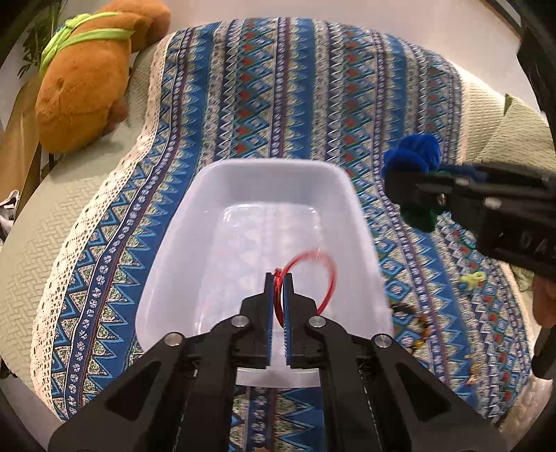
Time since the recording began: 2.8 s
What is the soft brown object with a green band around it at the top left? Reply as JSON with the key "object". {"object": "plush toy"}
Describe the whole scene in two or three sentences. An empty white plastic tray sits on a blue patterned cloth spread over a padded seat. Black gripper parts reach in from the bottom and the right, with a bunched blue and green item by the one on the right. A brown plush toy with a green ribbon rests at the top left.
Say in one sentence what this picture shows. The picture shows black gripper parts around a white tray on a patterned cloth, with a blue and green item near the right-hand part.
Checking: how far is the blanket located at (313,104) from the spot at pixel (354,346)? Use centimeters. 41.2 centimetres
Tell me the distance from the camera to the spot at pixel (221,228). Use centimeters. 30.4 centimetres
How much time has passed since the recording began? 2.8 seconds have passed since the recording began.
